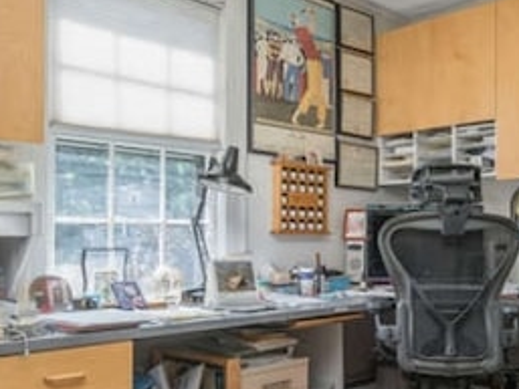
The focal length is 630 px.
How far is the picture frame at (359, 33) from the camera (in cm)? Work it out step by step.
Opposite edges: (356, 9), (356, 49)
True size ~ 24.8 cm
Size in pixels = 49 - 9 = 40 px
Distance = focal length * true size / size in pixels = 630 * 24.8 / 40 = 390.6 cm
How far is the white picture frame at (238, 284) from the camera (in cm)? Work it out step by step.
Opposite edges: (204, 301), (270, 301)
True size ~ 27.9 cm
Size in pixels = 270 - 204 = 66 px
Distance = focal length * true size / size in pixels = 630 * 27.9 / 66 = 266.3 cm
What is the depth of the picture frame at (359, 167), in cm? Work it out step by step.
Opposite edges: (357, 138), (357, 190)
True size ~ 32.0 cm
Size in pixels = 190 - 138 = 52 px
Distance = focal length * true size / size in pixels = 630 * 32.0 / 52 = 387.7 cm
